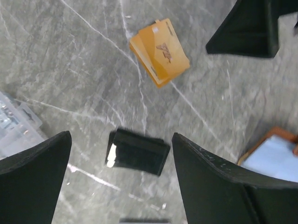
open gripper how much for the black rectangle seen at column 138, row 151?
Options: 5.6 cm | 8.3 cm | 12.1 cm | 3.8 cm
5.6 cm
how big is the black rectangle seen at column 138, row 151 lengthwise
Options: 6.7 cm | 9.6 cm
9.6 cm
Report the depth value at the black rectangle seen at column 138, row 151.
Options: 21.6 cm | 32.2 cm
32.2 cm
